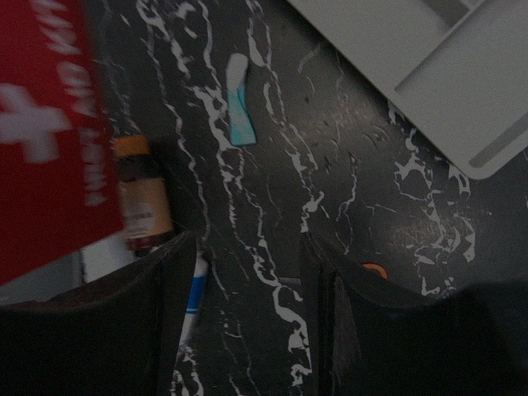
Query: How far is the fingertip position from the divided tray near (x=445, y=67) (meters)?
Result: approx. 0.206 m
